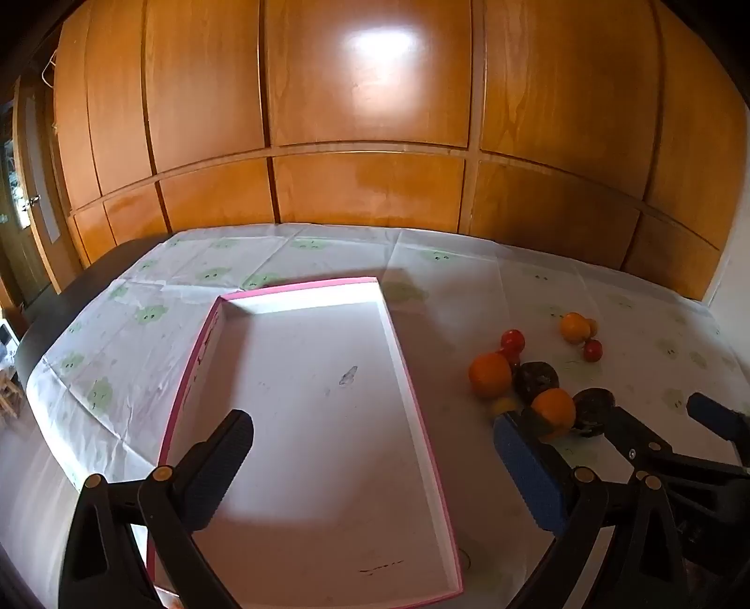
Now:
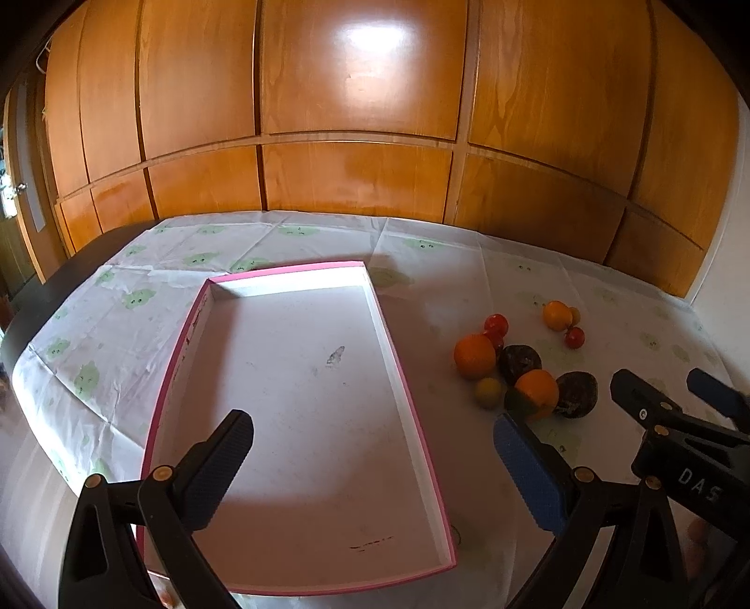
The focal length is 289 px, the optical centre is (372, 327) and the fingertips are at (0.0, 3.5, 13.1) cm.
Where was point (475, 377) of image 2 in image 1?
[490, 397]
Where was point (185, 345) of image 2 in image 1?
[197, 365]
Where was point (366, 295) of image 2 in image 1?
[380, 312]
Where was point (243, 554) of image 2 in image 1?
[253, 573]
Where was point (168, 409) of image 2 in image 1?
[179, 430]
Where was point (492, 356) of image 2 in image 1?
[508, 374]
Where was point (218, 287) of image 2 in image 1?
[230, 304]
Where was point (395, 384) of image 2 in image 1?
[408, 405]
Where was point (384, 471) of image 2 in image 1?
[394, 495]
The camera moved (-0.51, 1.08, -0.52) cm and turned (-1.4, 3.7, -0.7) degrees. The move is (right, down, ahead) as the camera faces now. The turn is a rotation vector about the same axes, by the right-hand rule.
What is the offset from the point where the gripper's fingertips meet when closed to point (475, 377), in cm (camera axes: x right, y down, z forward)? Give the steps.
In image 1: (490, 397)
Lens distortion: too large to triangulate
Depth ~ 23.1 cm
Right of the camera ~ 8.6 cm
Down from the camera ~ 4.3 cm
From the fingertips = (right, down, depth) - fingertips = (8.6, 4.3, 23.1) - (0.0, 3.5, 13.1) = (8.6, 0.8, 10.0) cm
Between the fingers? no
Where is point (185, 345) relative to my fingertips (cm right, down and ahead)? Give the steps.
In image 1: (197, 365)
Lens distortion: too large to triangulate
Depth ~ 22.3 cm
Right of the camera ~ -17.0 cm
Down from the camera ~ 1.7 cm
From the fingertips = (right, down, depth) - fingertips = (-17.0, 1.7, 22.3) - (0.0, 3.5, 13.1) = (-17.0, -1.8, 9.2) cm
Between the fingers? no
